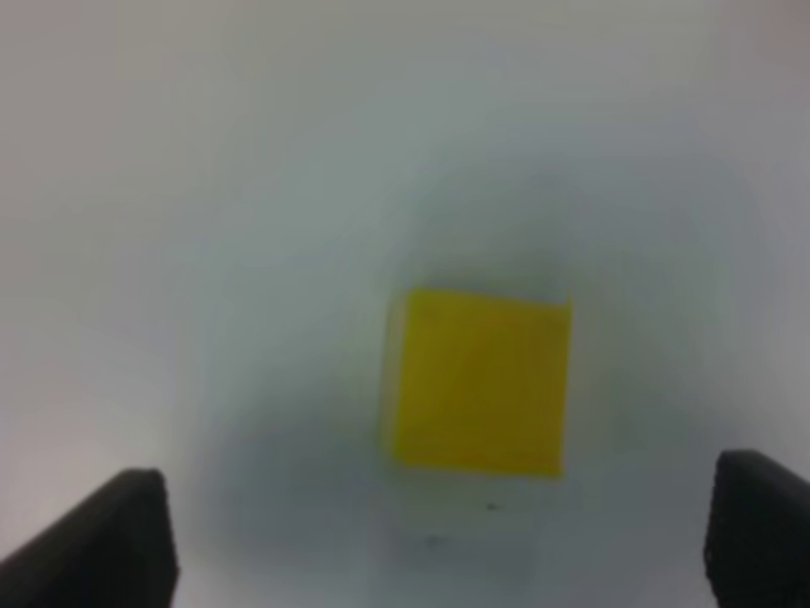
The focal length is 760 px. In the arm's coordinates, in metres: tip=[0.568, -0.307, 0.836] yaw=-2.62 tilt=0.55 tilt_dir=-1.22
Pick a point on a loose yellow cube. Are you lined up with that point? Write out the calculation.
Loose yellow cube: pixel (479, 380)
Spot straight below the gripper: (389, 471)
Gap right in the picture ~ 0.016 m
Gap up in the picture ~ 0.022 m
Picture right, in the arm's axes = (cos(yaw), sin(yaw)) = (cos(-2.62), sin(-2.62)) = (-0.867, -0.498)
Picture up, in the arm's axes = (-sin(yaw), cos(yaw)) = (0.498, -0.867)
Move = gap right * picture right + gap up * picture up = 0.016 * (-0.867, -0.498) + 0.022 * (0.498, -0.867) = (-0.003, -0.027) m
Goal = tip + move = (0.568, -0.307) + (-0.003, -0.027) = (0.565, -0.334) m
Length of the move = sqrt((-0.003)**2 + (-0.027)**2) = 0.027 m
Lined up (within 0.02 m)? 0.027 >= 0.02, so no
